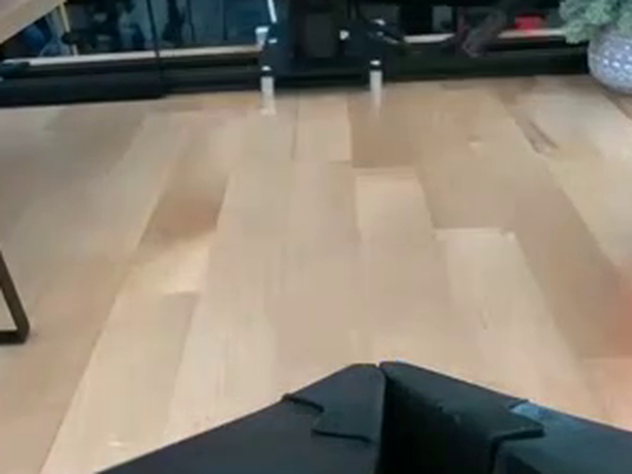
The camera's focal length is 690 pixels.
the surface at column 464, row 122 distance from lens (m)	0.604
depth difference (the surface at column 560, row 154 farther than the surface at column 492, row 245) (m)	0.114
the surface at column 32, row 79 camera depth (m)	0.729
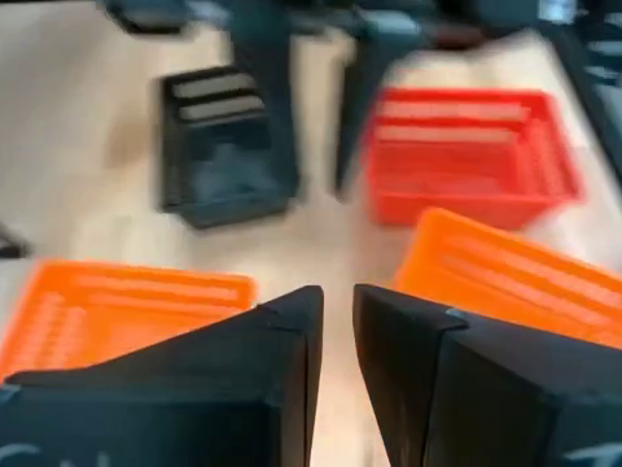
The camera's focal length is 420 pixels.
the surface at column 149, row 324 distance from lens (m)	0.318
depth difference (the surface at column 355, row 266 farther than the surface at column 277, row 62) (m)	0.142
the surface at column 362, row 323 camera depth (m)	0.097
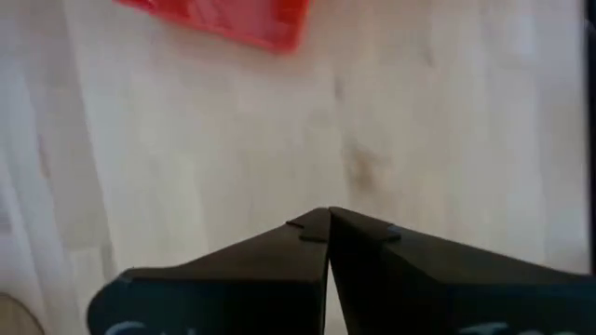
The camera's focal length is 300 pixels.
the surface at column 397, row 83 distance from lens (m)	0.298
the surface at column 4, row 122 camera depth (m)	0.284
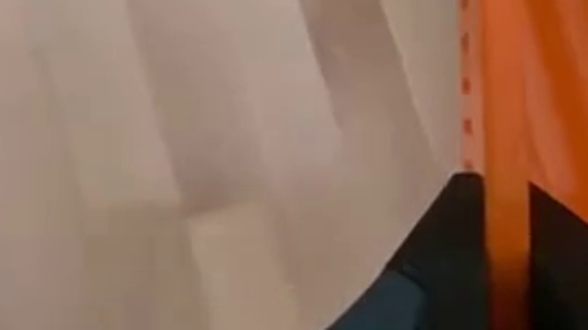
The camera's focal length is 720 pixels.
the surface at column 106, row 117 distance from lens (m)	0.348
the surface at column 106, row 36 camera depth (m)	0.358
